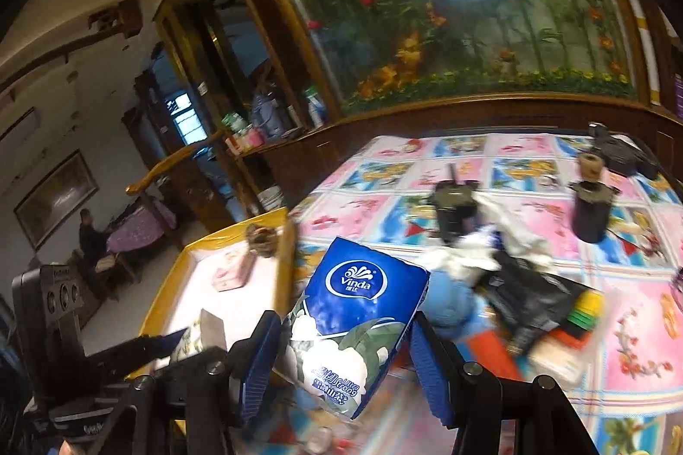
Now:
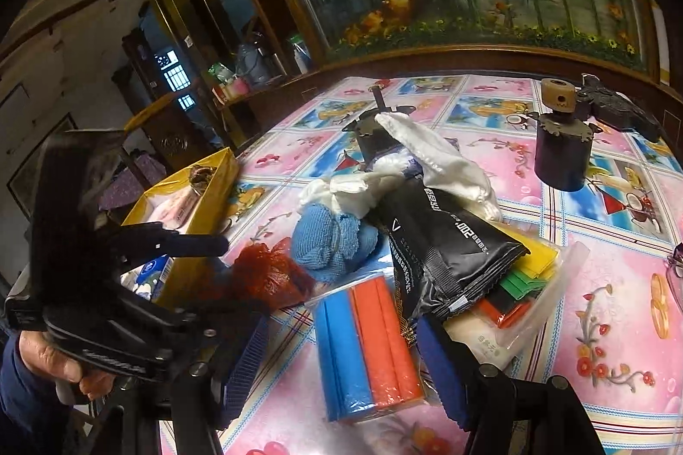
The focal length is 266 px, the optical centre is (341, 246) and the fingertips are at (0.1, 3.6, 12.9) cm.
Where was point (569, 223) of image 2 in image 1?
[601, 269]
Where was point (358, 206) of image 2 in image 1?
[473, 275]
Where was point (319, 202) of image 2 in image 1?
[442, 270]
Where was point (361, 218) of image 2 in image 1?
[471, 284]
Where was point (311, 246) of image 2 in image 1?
[442, 307]
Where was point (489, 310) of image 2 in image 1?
[566, 338]
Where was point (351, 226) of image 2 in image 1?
[463, 290]
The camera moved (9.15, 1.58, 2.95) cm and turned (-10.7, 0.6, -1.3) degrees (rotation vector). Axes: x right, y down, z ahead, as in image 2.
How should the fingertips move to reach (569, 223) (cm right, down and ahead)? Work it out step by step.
In image 1: (601, 269)
Lens distortion: too large to triangulate
Estimated depth: about 15.3 cm
Right of the camera: about 18.2 cm
Down from the camera: about -1.8 cm
Offset = (right, down, depth) - fingertips = (18.2, -1.8, 15.3) - (0.1, 3.6, 12.9) = (18.1, -5.4, 2.4) cm
Between the fingers? no
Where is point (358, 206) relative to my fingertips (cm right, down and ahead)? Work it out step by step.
In image 1: (473, 275)
Lens distortion: too large to triangulate
Estimated depth: about 18.0 cm
Right of the camera = (x - centre x) * depth / focal length = (358 - 341) * 18.0 / 266 = 1.2 cm
Down from the camera = (y - centre y) * depth / focal length = (206 - 246) * 18.0 / 266 = -2.7 cm
Offset = (right, down, depth) - fingertips = (1.2, -2.7, 18.0) - (0.1, 3.6, 12.9) = (1.1, -6.3, 5.1) cm
Between the fingers? no
